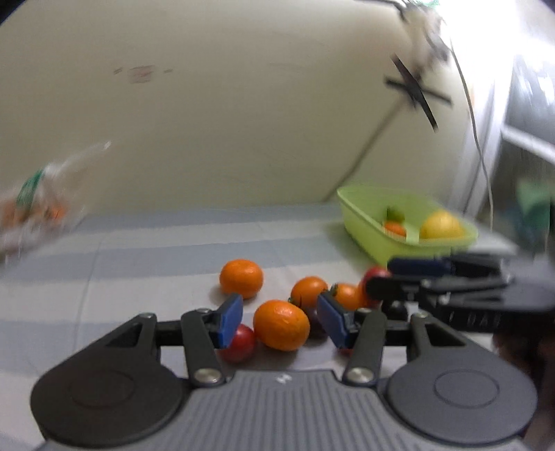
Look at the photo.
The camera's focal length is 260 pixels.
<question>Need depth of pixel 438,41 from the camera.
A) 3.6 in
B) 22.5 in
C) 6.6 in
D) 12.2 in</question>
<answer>D</answer>
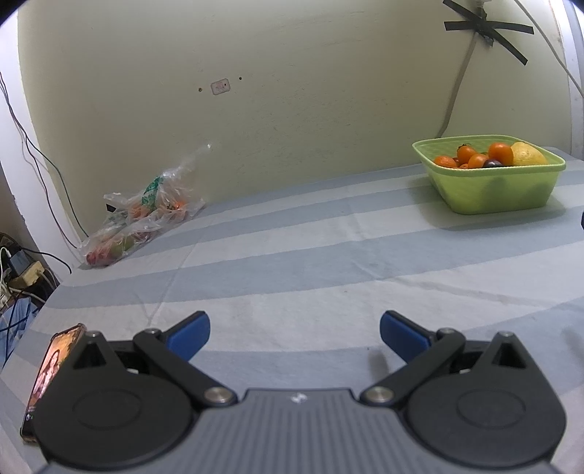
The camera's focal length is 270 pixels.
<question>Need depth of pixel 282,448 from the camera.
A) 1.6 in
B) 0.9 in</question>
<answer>A</answer>
